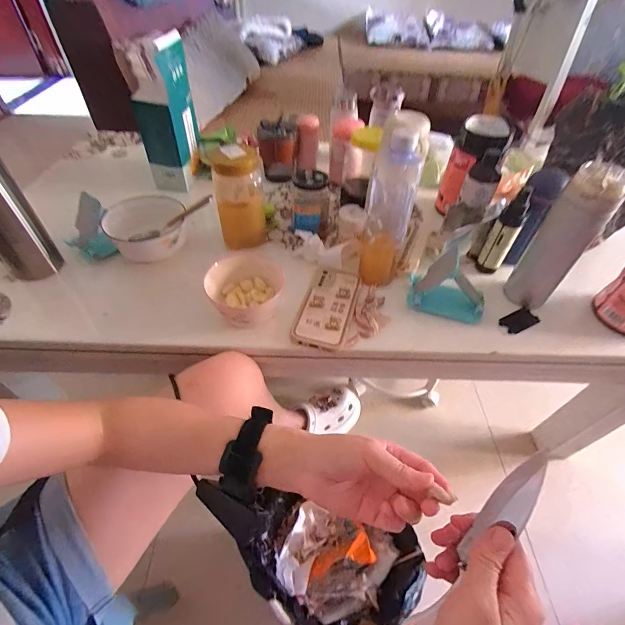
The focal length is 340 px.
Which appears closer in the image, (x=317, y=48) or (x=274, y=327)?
(x=274, y=327)

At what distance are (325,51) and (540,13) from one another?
1343 mm

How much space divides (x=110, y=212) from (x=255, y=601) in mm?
789

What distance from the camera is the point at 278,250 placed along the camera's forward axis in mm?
625

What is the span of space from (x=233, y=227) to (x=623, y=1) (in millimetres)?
2005

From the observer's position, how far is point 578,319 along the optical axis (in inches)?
21.30

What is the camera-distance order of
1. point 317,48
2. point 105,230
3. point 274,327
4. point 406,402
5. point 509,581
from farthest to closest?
point 317,48 → point 406,402 → point 105,230 → point 274,327 → point 509,581

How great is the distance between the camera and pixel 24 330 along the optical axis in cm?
49.1

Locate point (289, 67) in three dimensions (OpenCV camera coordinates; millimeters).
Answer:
(-136, -1435, 2000)

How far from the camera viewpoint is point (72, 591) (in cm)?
37.9

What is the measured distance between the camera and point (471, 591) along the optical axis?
0.225 m

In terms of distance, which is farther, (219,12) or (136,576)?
(219,12)

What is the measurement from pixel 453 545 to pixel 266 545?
352 millimetres

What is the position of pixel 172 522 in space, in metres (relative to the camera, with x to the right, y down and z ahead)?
(-0.302, 0.453, 0.737)

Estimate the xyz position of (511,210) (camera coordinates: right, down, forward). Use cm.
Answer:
(30.7, -15.7, 52.6)

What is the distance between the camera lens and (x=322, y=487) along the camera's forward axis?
11.57 inches

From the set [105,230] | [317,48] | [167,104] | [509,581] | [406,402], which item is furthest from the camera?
[317,48]

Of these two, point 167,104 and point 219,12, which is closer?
point 167,104

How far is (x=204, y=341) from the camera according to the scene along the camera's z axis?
1.588 ft

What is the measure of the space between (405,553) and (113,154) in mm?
1019

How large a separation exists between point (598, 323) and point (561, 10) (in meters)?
1.221

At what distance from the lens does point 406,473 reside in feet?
0.874

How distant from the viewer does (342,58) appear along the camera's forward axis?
7.230 ft
